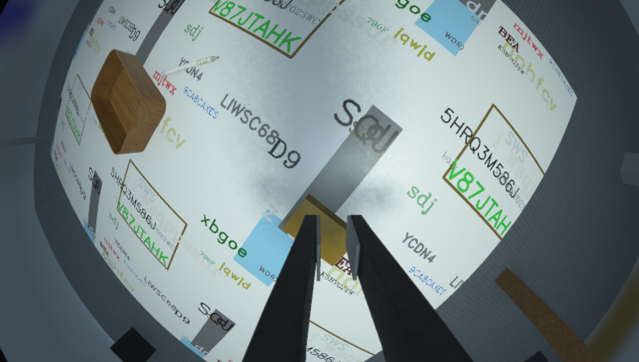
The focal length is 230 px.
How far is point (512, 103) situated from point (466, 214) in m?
0.156

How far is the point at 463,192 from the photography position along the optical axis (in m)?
0.228

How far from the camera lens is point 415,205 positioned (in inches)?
9.37

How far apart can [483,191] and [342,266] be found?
196 millimetres

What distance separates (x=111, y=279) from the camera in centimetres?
155.4

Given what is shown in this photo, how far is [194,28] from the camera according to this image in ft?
0.775

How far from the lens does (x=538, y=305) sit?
2.074ft

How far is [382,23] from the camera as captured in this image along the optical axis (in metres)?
0.209

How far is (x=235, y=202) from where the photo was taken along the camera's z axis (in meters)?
0.266

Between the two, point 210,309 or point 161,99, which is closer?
point 161,99

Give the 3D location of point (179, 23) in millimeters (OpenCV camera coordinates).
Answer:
(-211, -235, 237)

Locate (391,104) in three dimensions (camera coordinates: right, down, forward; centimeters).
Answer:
(7.7, -8.1, 22.5)

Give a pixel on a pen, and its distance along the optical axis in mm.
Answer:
(189, 65), 239 mm

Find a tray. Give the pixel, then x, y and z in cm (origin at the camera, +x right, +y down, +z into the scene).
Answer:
(125,103), at (-32.5, -12.9, 26.6)

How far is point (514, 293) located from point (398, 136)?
4.505 feet

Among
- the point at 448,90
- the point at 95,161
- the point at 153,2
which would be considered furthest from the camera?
the point at 95,161

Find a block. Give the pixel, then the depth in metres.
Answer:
(328, 225), 0.231 metres

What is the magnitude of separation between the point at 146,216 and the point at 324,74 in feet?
1.128

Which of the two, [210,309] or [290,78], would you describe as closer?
[290,78]

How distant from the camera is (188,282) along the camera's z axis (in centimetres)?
30.3
